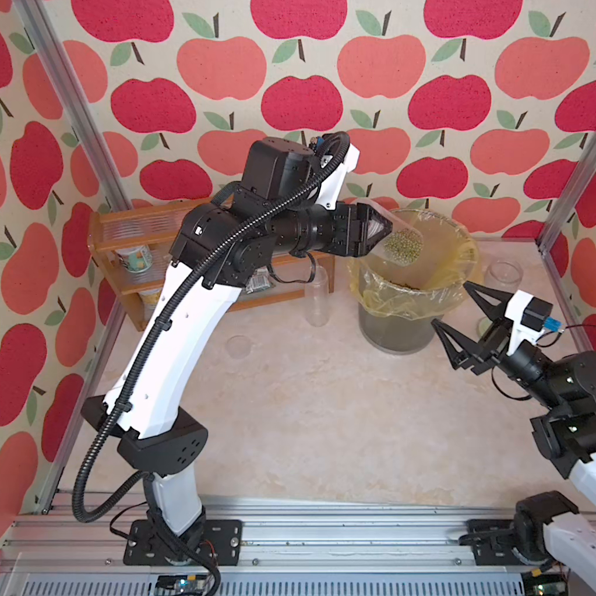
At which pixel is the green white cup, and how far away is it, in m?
(137, 259), 0.928 m
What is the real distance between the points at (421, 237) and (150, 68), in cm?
68.7
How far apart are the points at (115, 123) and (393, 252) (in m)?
0.744
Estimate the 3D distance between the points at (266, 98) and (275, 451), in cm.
76.2
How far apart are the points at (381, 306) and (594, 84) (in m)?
0.680
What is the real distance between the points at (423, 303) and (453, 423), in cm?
29.6
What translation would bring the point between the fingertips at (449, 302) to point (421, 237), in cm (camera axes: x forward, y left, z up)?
1.1, 4.0, 9.9
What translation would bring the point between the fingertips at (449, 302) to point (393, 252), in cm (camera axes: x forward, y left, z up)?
2.2, 8.0, 7.7
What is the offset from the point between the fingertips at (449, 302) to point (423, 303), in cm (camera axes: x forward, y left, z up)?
14.0, 0.5, -0.9
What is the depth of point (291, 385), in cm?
94.6
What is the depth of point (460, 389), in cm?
94.8
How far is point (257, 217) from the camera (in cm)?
39.3
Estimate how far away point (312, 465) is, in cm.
84.3
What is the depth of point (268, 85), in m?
0.939
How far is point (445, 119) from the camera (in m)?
1.002
